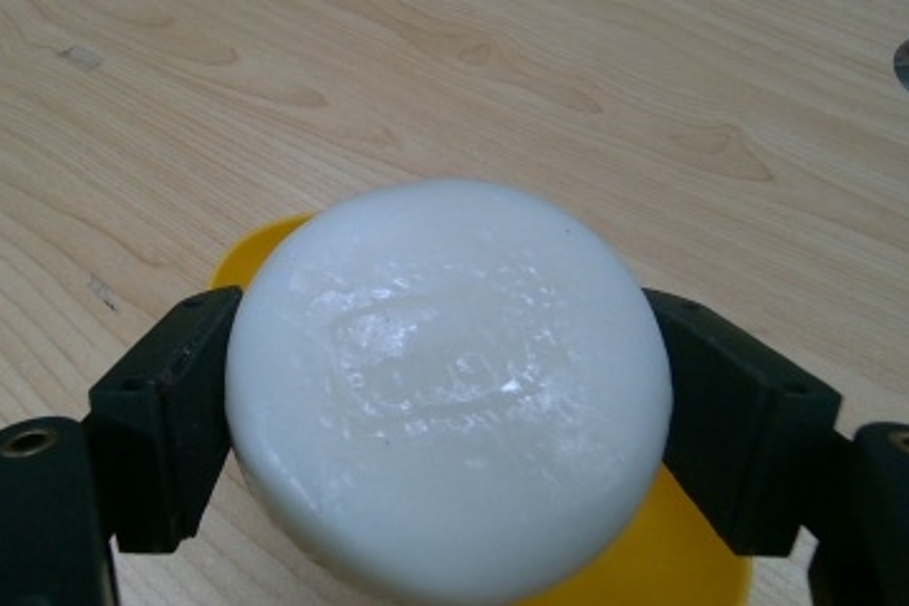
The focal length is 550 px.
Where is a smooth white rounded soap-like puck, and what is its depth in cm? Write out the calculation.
Location: (450, 382)
Edge pixels: (228, 391), (670, 391)
Span in the image = 670 - 228 = 442 px
Real span: about 6.1 cm
Distance from the camera = focal length * real span / span in the image = 550 * 6.1 / 442 = 7.6 cm
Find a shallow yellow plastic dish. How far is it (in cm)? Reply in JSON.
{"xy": [670, 564], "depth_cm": 9.6}
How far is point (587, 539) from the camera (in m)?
0.067
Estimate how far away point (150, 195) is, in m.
0.211
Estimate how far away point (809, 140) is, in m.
0.208
